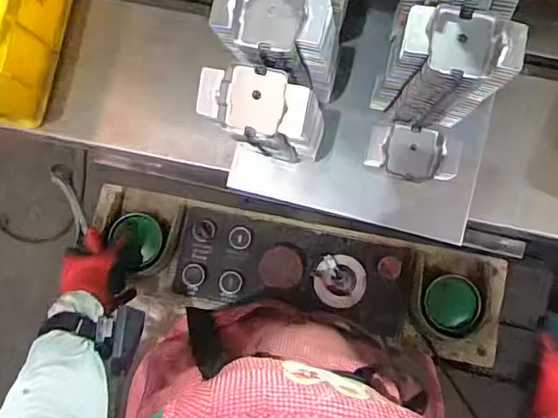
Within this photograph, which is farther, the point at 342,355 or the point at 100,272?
the point at 100,272

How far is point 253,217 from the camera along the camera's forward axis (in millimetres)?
735

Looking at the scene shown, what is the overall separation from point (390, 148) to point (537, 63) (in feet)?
0.646

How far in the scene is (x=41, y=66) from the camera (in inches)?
23.51

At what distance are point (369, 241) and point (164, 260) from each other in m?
0.279

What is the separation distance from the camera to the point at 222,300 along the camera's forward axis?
726 millimetres

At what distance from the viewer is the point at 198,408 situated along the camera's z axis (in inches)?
12.71

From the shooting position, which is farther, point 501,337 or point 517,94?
point 501,337

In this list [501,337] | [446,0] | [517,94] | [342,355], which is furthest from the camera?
[501,337]

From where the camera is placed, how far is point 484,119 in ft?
1.906

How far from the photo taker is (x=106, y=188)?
2.452 feet

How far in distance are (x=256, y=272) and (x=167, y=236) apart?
12.6 cm

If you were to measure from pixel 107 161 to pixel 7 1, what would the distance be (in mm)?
384

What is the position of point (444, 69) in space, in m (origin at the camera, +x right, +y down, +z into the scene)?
(0.131, -0.110, 0.429)

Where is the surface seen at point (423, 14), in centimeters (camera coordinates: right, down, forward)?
(11.2, -15.1, 42.2)

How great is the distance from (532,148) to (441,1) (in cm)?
24.8

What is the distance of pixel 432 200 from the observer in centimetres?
61.2

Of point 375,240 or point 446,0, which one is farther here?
point 375,240

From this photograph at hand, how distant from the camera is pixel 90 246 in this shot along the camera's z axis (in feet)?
2.265

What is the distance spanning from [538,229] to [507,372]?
20.6cm

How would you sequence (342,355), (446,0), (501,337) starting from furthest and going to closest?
(501,337), (342,355), (446,0)

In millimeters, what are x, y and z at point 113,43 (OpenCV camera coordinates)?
(-186, -185, 610)

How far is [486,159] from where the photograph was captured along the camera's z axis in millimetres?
611
